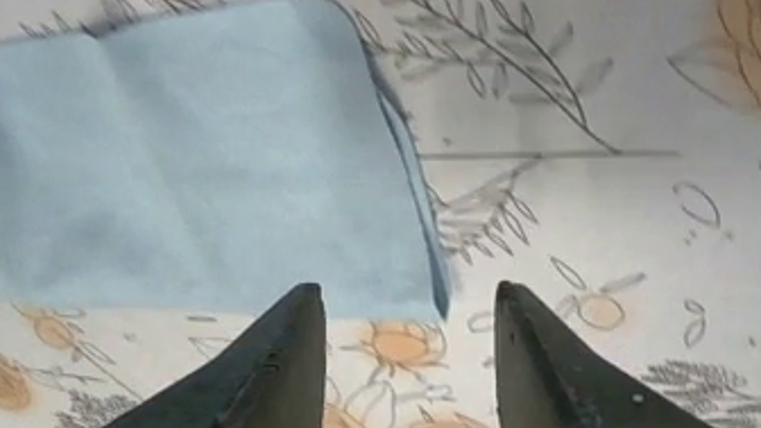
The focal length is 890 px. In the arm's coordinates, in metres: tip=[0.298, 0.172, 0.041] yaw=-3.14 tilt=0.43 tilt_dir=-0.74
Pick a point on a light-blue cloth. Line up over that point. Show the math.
Light-blue cloth: at (216, 159)
Where the gripper would land: (458, 203)
Offset right in the picture ≈ -0.053 m
Offset up in the picture ≈ 0.001 m
Picture right, in the arm's axes = (cos(yaw), sin(yaw)) = (cos(-3.14), sin(-3.14)) = (-1.000, -0.002)
Picture up, in the arm's axes = (-sin(yaw), cos(yaw)) = (0.002, -1.000)
Move = offset right * picture right + offset up * picture up = -0.053 * (-1.000, -0.002) + 0.001 * (0.002, -1.000) = (0.053, -0.001) m
New position = tip + move = (0.298, 0.172) + (0.053, -0.001) = (0.351, 0.171) m
Distance to move = sqrt(0.053^2 + (-0.001)^2) = 0.053 m
Lined up before the move (within 0.02 m)? 0.053 >= 0.02, so no
